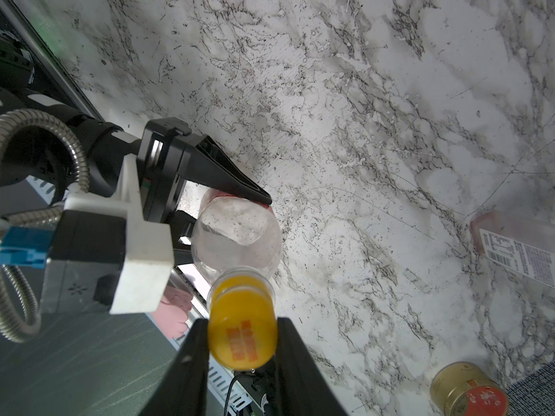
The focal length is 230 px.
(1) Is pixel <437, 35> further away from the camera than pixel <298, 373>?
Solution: yes
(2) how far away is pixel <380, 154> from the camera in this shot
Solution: approximately 13.5 inches
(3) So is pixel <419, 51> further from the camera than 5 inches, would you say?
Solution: yes
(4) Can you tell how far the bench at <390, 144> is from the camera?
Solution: approximately 13.5 inches
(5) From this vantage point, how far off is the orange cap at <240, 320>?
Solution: approximately 3.2 inches
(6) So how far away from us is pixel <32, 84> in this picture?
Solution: approximately 9.5 inches
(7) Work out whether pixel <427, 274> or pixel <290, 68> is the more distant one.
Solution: pixel <427, 274>
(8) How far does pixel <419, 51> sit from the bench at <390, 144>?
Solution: approximately 4.3 inches
